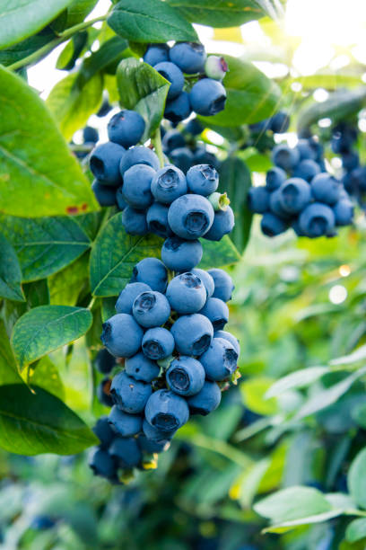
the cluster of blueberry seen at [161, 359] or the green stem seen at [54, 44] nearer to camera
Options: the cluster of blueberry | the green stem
the cluster of blueberry
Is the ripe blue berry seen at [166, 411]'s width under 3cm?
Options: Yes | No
Yes
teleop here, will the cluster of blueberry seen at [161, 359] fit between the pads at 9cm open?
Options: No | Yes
Yes
